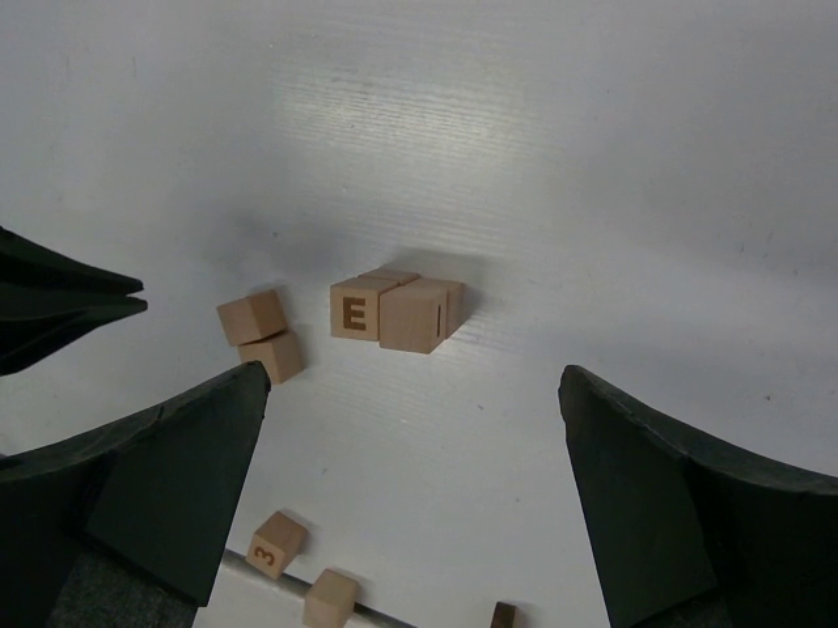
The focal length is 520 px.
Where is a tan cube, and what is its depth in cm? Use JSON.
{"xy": [278, 352], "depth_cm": 35.1}
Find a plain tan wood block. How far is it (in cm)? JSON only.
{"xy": [254, 317], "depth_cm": 34.4}
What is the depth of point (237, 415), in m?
0.129
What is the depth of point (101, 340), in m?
0.436
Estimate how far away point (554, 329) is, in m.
0.312
